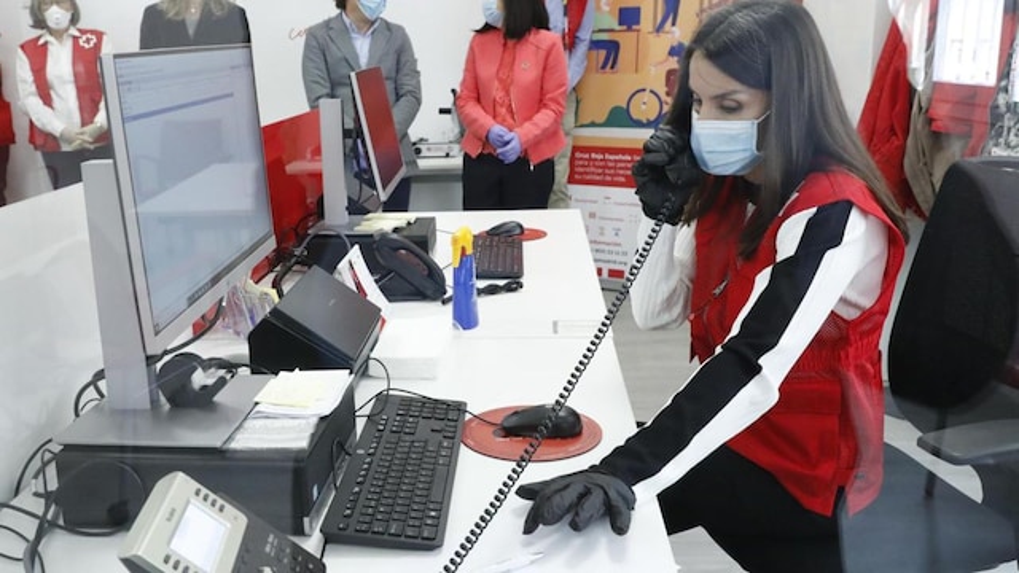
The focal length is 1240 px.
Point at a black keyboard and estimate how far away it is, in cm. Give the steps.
Position in the image: (398, 476)
Endpoints: (363, 545), (438, 400)
Apparent span = √((438 - 363)² + (545 - 400)²) = 163 px
True span ≈ 22.5 cm
Depth = focal length × true span / apparent span = 1240 × 22.5 / 163 = 171.2 cm
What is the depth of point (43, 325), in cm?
178.2
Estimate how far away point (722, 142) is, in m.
1.973
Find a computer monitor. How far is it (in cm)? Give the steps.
Position in the image: (174, 204)
Endpoints: (136, 408), (203, 48)
Apparent span = √((203 - 136)² + (408 - 48)²) = 366 px
True span ≈ 49.4 cm
Depth = focal length × true span / apparent span = 1240 × 49.4 / 366 = 167.4 cm
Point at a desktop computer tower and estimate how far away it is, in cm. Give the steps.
Position in the image: (212, 467)
Endpoints: (59, 489), (343, 467)
Apparent span = √((343 - 59)² + (489 - 467)²) = 285 px
True span ≈ 36.7 cm
Depth = focal length × true span / apparent span = 1240 × 36.7 / 285 = 159.7 cm
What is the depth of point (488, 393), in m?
2.056
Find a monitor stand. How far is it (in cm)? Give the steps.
Position in the image: (167, 422)
Endpoints: (54, 440), (252, 405)
Apparent span = √((252 - 54)² + (440 - 405)²) = 201 px
True span ≈ 26.7 cm
Depth = focal length × true span / apparent span = 1240 × 26.7 / 201 = 164.7 cm
